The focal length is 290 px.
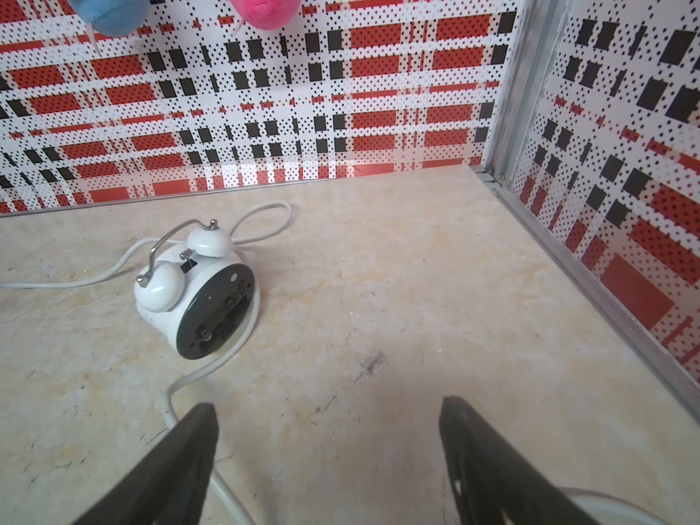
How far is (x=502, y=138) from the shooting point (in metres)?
0.476

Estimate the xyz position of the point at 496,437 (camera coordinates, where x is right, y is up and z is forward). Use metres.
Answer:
(0.038, -0.043, 0.082)

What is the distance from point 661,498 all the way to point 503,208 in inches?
11.12

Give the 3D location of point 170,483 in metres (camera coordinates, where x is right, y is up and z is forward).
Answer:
(-0.046, -0.052, 0.071)

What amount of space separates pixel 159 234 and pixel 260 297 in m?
0.207

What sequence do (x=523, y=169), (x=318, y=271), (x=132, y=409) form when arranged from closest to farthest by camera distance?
(x=132, y=409) → (x=318, y=271) → (x=523, y=169)

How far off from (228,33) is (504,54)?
382 mm

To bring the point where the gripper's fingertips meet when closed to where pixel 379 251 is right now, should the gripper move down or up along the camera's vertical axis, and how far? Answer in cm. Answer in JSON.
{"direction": "up", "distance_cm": 6.1}

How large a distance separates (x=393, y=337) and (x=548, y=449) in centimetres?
12.0

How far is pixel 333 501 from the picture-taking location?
0.183 m

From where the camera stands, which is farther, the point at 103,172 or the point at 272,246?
the point at 103,172

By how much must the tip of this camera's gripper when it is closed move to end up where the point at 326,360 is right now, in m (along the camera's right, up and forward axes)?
(-0.013, -0.028, 0.154)

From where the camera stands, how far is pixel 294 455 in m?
0.200

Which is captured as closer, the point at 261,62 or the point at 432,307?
the point at 432,307

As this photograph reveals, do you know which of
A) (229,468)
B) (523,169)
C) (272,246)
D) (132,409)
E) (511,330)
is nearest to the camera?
(229,468)

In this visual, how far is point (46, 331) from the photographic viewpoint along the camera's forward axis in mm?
275

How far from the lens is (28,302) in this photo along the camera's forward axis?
30.4cm

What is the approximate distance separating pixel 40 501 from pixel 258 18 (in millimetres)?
411

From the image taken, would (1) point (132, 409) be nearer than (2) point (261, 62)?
Yes

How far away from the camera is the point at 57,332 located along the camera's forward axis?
0.275 metres

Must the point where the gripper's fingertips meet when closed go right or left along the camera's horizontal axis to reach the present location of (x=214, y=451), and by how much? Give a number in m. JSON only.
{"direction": "left", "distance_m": 0.038}

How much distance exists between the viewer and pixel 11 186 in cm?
47.0

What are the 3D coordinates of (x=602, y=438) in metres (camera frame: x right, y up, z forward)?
(0.163, -0.107, 0.208)

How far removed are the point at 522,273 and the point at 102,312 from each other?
1.440 feet

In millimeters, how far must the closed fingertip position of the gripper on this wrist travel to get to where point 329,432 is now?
131

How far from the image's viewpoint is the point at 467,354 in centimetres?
25.2

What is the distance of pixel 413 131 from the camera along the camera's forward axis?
482 mm
